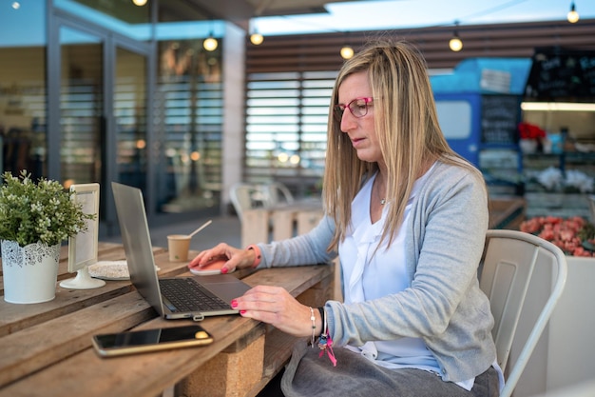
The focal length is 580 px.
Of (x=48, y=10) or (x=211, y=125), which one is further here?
(x=211, y=125)

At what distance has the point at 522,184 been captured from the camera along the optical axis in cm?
589

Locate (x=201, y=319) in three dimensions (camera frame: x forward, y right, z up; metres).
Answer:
(1.25, -0.21, -0.26)

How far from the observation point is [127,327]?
4.08 ft

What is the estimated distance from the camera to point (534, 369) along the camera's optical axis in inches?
84.0

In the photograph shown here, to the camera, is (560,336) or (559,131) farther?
(559,131)

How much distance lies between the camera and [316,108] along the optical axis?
400 inches

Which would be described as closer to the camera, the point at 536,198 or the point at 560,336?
the point at 560,336

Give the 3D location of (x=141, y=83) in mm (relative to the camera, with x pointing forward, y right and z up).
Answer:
(7762, -2104, 1548)

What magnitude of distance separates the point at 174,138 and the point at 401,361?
765 cm

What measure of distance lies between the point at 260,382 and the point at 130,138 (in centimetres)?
656

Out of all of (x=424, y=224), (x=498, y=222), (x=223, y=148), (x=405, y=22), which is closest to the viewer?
(x=424, y=224)

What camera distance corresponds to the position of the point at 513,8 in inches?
329

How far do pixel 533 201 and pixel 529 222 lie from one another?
110 inches

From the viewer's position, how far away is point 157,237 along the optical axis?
7.18 metres

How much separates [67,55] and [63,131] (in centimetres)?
82

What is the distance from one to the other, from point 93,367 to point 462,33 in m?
9.43

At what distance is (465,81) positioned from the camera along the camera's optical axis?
6.87m

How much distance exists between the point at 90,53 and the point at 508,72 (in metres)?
4.95

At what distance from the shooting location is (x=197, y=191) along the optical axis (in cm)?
948

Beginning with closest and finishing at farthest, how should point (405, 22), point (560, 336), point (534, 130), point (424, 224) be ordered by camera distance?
point (424, 224) < point (560, 336) < point (534, 130) < point (405, 22)

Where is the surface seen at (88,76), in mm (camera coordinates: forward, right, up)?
(6633, -2399, 1399)

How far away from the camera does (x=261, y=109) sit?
34.7ft
